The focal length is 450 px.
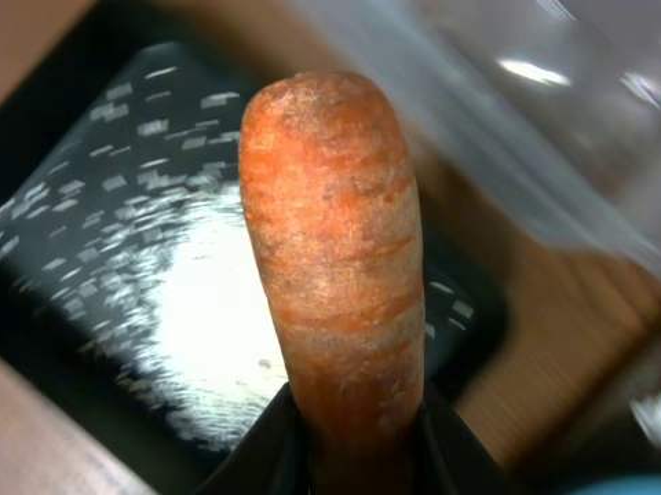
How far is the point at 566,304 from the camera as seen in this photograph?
26.1cm

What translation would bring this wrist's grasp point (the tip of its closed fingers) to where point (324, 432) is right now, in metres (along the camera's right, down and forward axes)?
(-0.005, -0.002, -0.017)

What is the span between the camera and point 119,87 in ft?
0.874

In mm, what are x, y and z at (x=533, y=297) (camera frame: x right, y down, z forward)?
(122, 30, 261)

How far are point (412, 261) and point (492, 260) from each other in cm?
20.4

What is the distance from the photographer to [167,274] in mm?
261

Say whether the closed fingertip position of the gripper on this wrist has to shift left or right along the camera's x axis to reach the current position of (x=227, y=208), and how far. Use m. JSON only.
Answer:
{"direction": "left", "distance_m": 0.063}

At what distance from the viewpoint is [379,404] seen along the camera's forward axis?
75 mm

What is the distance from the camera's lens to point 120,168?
0.264m

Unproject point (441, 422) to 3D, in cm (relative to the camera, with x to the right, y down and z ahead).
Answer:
(1.8, 2.9, 7.2)

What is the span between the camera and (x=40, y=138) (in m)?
0.264

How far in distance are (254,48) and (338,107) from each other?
0.744 ft

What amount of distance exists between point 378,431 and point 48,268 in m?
0.253

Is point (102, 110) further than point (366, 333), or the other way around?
point (102, 110)

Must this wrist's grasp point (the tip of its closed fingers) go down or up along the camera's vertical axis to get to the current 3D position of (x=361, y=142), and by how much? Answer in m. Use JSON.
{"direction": "up", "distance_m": 0.050}

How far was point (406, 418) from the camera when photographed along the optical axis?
0.259 ft

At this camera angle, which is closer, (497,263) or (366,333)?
(366,333)

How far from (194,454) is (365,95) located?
246mm

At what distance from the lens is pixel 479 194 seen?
0.863 feet

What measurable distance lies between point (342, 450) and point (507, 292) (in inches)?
8.30

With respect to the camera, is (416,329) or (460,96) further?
(460,96)

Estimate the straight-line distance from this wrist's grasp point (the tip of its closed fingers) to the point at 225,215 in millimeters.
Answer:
186

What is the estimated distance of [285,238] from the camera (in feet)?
0.227

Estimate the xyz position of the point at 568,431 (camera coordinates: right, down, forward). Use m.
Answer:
(0.141, 0.109, 0.257)
